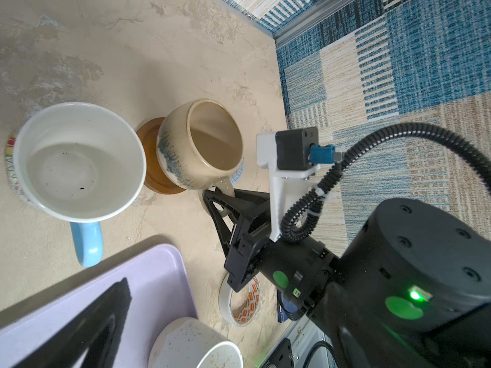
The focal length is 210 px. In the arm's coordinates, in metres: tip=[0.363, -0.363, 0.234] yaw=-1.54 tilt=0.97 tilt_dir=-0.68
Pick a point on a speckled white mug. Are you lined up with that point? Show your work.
Speckled white mug: pixel (189, 345)
Where the gripper would land if lowered straight down: (98, 253)
Error right in the image ≈ 0.087 m
Error up in the image ≈ -0.098 m
Image right, in the arm's axes = (cos(yaw), sin(yaw)) = (cos(-1.54), sin(-1.54)) = (0.031, -1.000)
Image up, in the arm's axes = (-sin(yaw), cos(yaw)) = (1.000, 0.031)
Move = error right × image right + error up × image up = 0.087 × (0.031, -1.000) + (-0.098) × (1.000, 0.031) = (-0.095, -0.090) m
New position = tip + move = (0.363, -0.363) + (-0.095, -0.090) = (0.268, -0.453) m
Length of the move = √((-0.095)² + (-0.090)²) = 0.131 m
Lined up (within 0.02 m)? 0.131 ≥ 0.02, so no
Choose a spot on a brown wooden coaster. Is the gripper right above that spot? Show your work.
Brown wooden coaster: pixel (159, 183)
Where the gripper would land if lowered straight down: (98, 253)
Error right in the image ≈ 0.064 m
Error up in the image ≈ 0.085 m
Image right, in the arm's axes = (cos(yaw), sin(yaw)) = (cos(-1.54), sin(-1.54)) = (0.031, -1.000)
Image up, in the arm's axes = (-sin(yaw), cos(yaw)) = (1.000, 0.031)
Move = error right × image right + error up × image up = 0.064 × (0.031, -1.000) + 0.085 × (1.000, 0.031) = (0.087, -0.061) m
New position = tip + move = (0.363, -0.363) + (0.087, -0.061) = (0.450, -0.424) m
Length of the move = √(0.087² + (-0.061)²) = 0.106 m
Lined up (within 0.02 m)? 0.106 ≥ 0.02, so no
